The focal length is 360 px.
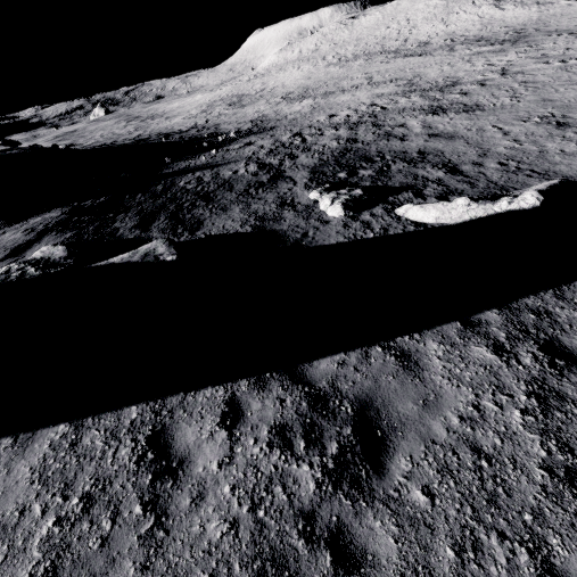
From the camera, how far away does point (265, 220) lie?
11383mm

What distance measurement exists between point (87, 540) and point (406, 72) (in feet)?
134

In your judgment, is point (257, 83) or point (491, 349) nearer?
point (491, 349)

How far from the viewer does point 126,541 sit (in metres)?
3.94

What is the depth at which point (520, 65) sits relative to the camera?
2568cm

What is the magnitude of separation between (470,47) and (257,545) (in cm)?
4669

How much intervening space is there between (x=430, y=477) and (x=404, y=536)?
729 millimetres

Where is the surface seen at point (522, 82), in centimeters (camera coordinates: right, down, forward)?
(1390, -1209, 2173)

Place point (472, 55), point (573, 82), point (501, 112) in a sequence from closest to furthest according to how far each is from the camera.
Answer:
point (501, 112) → point (573, 82) → point (472, 55)

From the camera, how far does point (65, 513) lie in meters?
4.33

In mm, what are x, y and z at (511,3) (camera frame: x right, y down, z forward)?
(29139, -36786, 48557)

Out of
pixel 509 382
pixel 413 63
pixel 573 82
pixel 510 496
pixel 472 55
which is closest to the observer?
pixel 510 496

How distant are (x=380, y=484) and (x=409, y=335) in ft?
8.68

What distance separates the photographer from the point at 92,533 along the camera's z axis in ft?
13.4

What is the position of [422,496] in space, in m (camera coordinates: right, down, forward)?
(1.48, 2.29, 3.79)

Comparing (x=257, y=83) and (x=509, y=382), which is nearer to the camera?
(x=509, y=382)

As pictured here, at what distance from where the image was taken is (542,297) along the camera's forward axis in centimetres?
619

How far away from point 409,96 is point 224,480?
2869 cm

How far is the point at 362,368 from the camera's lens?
18.1ft

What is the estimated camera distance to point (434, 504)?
3.70 m

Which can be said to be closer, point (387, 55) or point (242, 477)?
point (242, 477)

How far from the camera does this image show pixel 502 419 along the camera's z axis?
172 inches

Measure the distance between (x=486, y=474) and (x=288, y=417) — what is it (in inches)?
98.3
